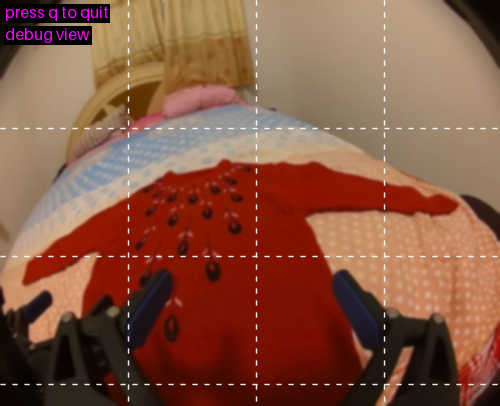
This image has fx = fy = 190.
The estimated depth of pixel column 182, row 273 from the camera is 23.0 cm.
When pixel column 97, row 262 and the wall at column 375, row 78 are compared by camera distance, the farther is the wall at column 375, row 78.
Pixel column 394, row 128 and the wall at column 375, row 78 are 36.9 cm apart.
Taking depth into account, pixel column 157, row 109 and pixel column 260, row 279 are 174.3 cm apart.
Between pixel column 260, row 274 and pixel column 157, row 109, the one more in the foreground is pixel column 260, row 274.
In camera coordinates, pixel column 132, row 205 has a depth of 37.3 cm.
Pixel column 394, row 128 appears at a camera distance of 91.8 cm.
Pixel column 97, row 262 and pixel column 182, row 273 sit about 17.8 cm from each other.
